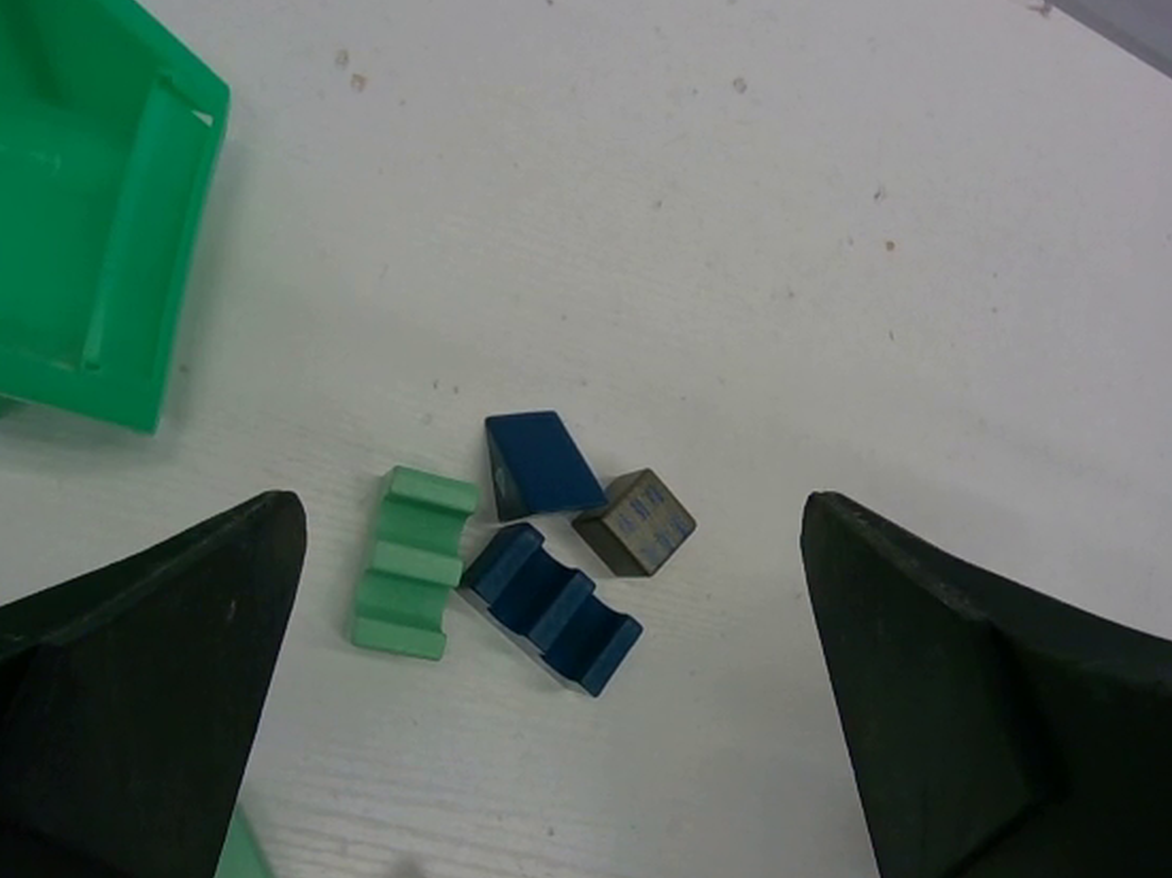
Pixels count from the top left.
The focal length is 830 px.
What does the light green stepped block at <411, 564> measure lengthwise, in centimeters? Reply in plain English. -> Based on the photo, the length of the light green stepped block at <411, 564> is estimated at 5.8 centimeters.
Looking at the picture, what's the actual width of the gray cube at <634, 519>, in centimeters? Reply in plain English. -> The estimated width of the gray cube at <634, 519> is 3.8 centimeters.
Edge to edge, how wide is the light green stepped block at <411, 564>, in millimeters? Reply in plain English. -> The breadth of the light green stepped block at <411, 564> is about 30 millimeters.
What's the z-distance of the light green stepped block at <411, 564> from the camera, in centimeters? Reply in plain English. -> From the lens, the light green stepped block at <411, 564> is about 27.1 centimeters away.
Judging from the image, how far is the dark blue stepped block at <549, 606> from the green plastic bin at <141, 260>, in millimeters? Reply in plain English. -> The 3D distance between the dark blue stepped block at <549, 606> and the green plastic bin at <141, 260> comes to 170 millimeters.
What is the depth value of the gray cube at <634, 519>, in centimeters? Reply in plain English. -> The range from the camera to the gray cube at <634, 519> is 30.4 centimeters.
